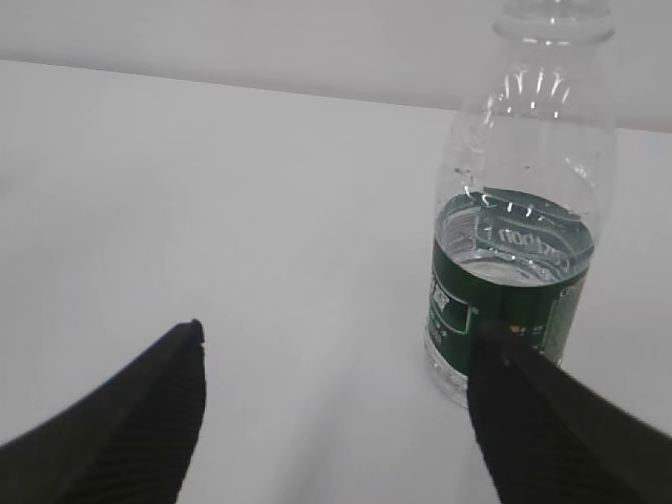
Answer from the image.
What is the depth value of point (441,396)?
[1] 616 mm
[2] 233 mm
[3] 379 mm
[2]
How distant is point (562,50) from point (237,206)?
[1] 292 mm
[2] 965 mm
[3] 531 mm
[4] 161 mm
[1]
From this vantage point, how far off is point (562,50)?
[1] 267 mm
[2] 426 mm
[2]
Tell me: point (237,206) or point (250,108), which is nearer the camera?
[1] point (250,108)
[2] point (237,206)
[2]
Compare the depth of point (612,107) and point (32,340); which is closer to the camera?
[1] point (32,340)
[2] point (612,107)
[1]
